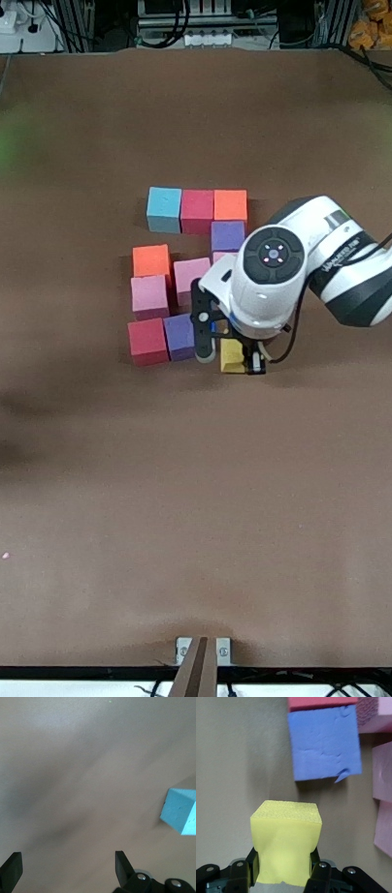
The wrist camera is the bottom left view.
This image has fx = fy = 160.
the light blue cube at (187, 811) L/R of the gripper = right
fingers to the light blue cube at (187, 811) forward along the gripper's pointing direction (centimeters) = 8
